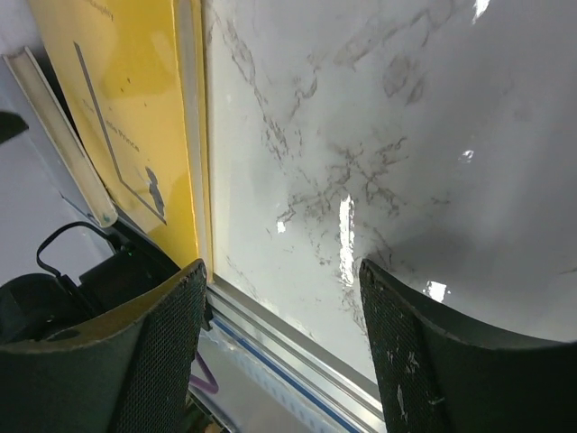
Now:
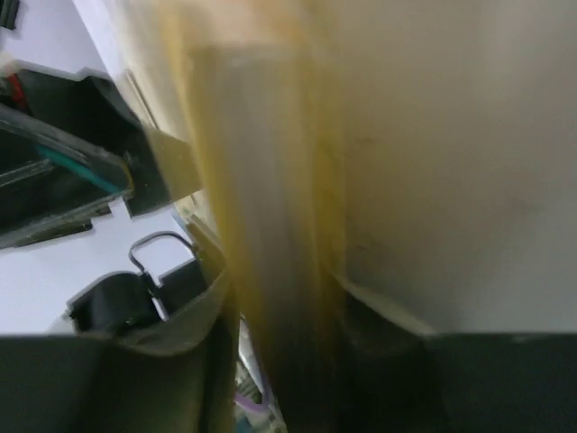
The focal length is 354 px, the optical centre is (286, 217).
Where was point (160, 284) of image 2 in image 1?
[81, 283]
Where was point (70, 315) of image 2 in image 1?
out of view
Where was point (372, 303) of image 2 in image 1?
on the gripper
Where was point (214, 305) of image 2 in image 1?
on the gripper
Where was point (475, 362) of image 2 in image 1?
on the gripper
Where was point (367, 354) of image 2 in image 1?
on the gripper
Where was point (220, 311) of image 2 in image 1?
on the gripper
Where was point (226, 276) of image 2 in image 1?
on the gripper
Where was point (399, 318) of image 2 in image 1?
on the gripper
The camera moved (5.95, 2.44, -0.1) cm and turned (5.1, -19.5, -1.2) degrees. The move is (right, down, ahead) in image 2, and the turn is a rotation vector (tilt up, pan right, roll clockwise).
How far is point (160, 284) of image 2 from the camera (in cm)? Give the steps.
Match in image 1: (81, 283)
Lens distortion: small
Corrected for the turn = (81, 283) rotated by (-5.1, 19.5, 1.2) degrees = (216, 304)
Shift in x = 216 - 160 = 56 px
Pixels from centre = 216 - 286 = -70 px
Depth = (focal length * move right - pixels from centre * move ahead) / shift = (354 * 5.95 - (-70) * (-0.1)) / 56 = (2106.3 - 7) / 56 = 2099.3 / 56 = 37.5 cm
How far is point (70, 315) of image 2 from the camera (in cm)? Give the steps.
Match in image 1: out of view, so can't triangulate
Depth by eye ~ 34.7 cm
